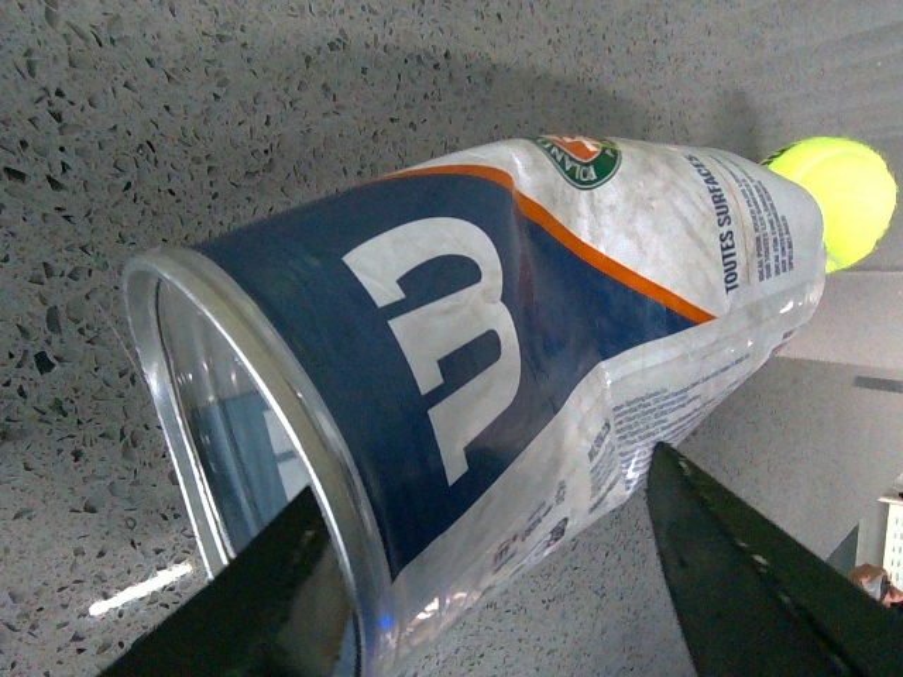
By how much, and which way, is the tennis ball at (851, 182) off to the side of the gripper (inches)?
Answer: 7 in to the right
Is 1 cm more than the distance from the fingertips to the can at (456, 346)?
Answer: no
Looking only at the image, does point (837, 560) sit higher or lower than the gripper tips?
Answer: lower
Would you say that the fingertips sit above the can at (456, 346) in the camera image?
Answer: no
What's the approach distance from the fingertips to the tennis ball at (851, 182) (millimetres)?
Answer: 181 mm
